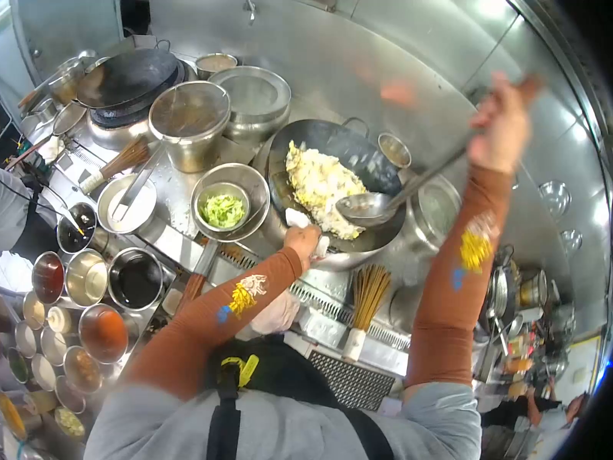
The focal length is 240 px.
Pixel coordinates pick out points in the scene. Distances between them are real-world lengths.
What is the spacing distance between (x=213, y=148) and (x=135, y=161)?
288mm

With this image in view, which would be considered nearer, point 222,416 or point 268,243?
point 222,416

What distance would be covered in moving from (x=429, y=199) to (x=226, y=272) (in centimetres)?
83.9

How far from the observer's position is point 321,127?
2.336 ft

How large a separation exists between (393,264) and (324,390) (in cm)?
62.0

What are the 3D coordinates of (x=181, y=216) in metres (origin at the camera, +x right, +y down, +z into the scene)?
(-0.382, -0.044, 0.646)

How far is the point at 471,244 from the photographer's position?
23.6 cm

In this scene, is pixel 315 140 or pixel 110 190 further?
pixel 315 140

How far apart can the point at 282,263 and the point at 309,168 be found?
1.196 ft

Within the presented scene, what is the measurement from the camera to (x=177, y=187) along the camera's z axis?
68.0 centimetres

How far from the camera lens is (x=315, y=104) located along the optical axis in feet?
3.332

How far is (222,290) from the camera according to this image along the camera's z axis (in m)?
0.340

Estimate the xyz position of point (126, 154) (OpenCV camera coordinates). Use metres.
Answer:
(-0.590, -0.260, 0.582)

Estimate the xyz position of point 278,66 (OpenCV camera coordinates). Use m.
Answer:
(-0.110, -0.818, 0.962)

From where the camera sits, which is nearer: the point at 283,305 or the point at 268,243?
the point at 283,305

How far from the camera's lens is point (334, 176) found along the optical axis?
67.2cm

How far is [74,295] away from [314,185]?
0.776m

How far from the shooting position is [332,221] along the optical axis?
0.649 meters

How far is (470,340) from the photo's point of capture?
24.7 cm

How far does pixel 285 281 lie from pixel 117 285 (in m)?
0.451

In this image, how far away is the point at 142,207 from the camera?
0.522 m
